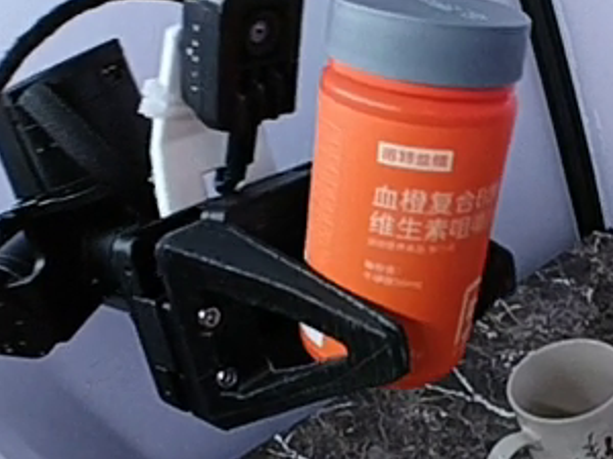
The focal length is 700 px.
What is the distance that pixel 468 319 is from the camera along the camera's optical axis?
197 mm

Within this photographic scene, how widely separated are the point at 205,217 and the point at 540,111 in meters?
0.760

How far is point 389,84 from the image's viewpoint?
164 millimetres

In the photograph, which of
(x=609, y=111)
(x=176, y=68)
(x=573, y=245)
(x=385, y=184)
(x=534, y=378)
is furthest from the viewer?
(x=573, y=245)

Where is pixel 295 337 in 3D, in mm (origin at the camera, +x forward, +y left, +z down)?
(222, 4, 34)

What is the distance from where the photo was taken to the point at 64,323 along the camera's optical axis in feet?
1.032

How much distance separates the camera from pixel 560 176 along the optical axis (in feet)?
3.023

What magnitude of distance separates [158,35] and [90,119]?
449 millimetres

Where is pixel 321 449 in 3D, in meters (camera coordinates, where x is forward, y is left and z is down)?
(0.725, -0.013, 0.235)

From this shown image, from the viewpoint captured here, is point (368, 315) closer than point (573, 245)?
Yes

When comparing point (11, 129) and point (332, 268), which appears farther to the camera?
point (11, 129)

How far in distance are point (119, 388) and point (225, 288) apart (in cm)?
60.8

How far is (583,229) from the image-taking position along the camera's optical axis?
0.944 metres

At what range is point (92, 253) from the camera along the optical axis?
0.308 metres

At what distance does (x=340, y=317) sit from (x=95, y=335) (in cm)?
60.3

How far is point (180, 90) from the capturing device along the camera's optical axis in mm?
224

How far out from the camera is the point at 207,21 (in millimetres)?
205

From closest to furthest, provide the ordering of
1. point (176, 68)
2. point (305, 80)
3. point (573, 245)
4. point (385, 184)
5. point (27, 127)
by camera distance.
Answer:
1. point (385, 184)
2. point (176, 68)
3. point (27, 127)
4. point (305, 80)
5. point (573, 245)

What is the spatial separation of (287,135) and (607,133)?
418 millimetres

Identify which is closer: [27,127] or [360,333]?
[360,333]

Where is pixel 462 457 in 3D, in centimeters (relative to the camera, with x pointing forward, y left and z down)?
(63.2, -14.6, 21.9)

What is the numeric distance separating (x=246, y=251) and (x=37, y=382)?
0.608 metres

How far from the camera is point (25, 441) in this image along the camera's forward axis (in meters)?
0.726
